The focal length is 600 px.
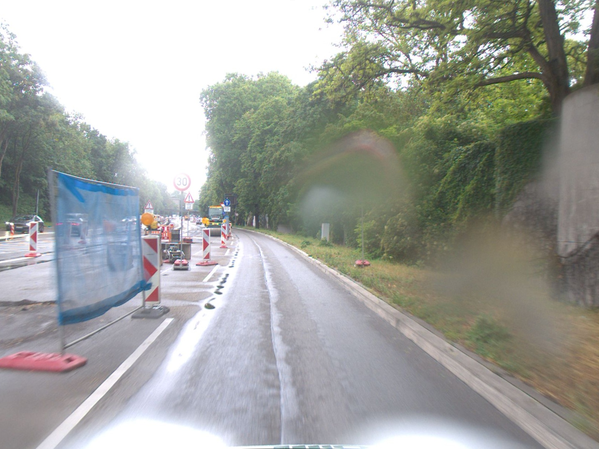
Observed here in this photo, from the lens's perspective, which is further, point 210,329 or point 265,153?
point 265,153

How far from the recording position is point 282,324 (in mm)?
9105

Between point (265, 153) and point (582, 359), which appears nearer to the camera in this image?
point (582, 359)

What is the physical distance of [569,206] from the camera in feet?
42.5

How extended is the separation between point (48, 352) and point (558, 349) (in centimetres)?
567

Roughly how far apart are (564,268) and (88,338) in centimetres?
1000

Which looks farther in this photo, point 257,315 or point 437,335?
point 257,315

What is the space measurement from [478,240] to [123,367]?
16.3 metres

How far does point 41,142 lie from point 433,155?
52.3m

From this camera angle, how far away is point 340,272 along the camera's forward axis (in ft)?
55.9

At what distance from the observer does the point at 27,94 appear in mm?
54617

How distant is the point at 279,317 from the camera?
974 cm

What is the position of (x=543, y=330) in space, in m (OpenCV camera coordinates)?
(3.08, 1.27, 7.67)

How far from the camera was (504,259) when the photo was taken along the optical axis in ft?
58.1

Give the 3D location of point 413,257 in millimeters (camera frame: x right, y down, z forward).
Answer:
(4167, 1148, 22256)

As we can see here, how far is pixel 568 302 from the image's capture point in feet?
39.5

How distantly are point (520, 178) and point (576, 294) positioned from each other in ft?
16.2

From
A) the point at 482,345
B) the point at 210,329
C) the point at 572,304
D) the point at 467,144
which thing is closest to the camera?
the point at 482,345

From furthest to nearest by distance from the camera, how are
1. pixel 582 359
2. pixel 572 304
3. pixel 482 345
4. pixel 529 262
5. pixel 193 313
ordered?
pixel 529 262 > pixel 572 304 > pixel 193 313 > pixel 482 345 > pixel 582 359

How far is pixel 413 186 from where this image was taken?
75.7ft

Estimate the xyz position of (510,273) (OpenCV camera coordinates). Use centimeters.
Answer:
(599, 132, 1722)

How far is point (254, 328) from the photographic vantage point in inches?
342

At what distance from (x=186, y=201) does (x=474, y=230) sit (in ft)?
85.9
